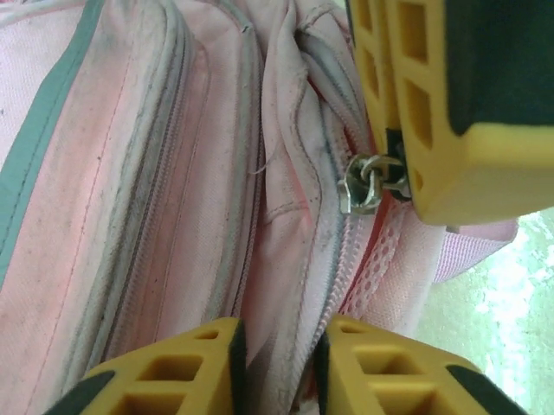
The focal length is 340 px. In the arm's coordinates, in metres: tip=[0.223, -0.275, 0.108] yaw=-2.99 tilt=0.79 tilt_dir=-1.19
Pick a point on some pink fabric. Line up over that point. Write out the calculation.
Pink fabric: pixel (277, 285)
Spot straight below the gripper: (276, 328)
Gap right in the image ≈ 0.000 m
Gap up in the image ≈ 0.012 m
Image right, in the arm's axes = (cos(yaw), sin(yaw)) = (cos(-2.99), sin(-2.99)) = (-0.989, -0.151)
Image up, in the arm's axes = (-sin(yaw), cos(yaw)) = (0.151, -0.989)
Move = gap right × image right + gap up × image up = 0.000 × (-0.989, -0.151) + 0.012 × (0.151, -0.989) = (0.002, -0.012) m
New position = tip + move = (0.223, -0.275) + (0.002, -0.012) = (0.225, -0.287) m
Distance to move = √(0.002² + (-0.012)²) = 0.012 m
Already lined up (within 0.02 m)? 0.012 < 0.02, so yes
